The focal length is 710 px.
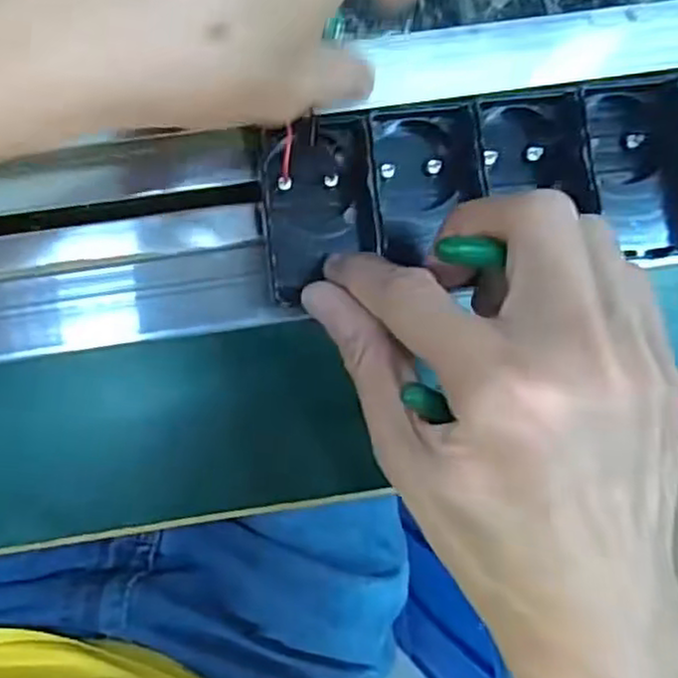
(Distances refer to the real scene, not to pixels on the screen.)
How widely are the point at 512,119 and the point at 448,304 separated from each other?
11.4cm

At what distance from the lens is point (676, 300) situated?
40.0 centimetres

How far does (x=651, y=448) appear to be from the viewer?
0.237 meters

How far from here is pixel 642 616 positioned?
0.243 meters

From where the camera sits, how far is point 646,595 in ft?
0.794

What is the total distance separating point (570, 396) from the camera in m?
0.212

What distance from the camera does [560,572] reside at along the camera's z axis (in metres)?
0.229

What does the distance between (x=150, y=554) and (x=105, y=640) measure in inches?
2.15

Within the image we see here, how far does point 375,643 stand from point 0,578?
0.240 m

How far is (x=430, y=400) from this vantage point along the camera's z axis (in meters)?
0.230

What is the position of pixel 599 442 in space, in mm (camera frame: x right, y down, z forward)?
(67, 26, 221)

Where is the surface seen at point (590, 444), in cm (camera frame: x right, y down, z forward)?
(6.4, 2.6, 21.9)

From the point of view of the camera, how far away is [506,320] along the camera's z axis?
0.770ft

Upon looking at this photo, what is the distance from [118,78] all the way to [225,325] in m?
0.153

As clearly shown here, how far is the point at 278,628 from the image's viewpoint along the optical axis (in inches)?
17.99

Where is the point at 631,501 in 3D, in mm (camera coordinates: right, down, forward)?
(78, 43, 234)
